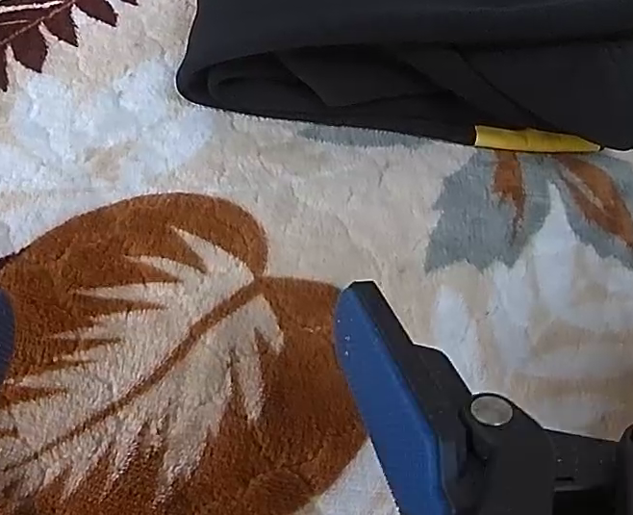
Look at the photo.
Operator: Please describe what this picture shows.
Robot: The picture shows a black and blue gripper finger above a plush, patterned fabric, with a folded black item bearing a yellow section lying near the top.
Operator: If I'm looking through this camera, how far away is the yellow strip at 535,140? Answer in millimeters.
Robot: About 226 mm
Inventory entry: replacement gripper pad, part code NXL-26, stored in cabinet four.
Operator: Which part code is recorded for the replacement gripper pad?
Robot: The recorded part code is NXL-26.
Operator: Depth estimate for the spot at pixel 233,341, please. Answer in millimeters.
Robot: About 169 mm
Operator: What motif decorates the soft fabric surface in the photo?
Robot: The soft fabric is decorated with large leaf motifs.
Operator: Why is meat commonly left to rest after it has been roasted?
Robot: Meat is rested after roasting so that it retains more of its juices when it is carved.
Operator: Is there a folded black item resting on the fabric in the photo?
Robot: Yes, a folded black item is resting on the fabric.
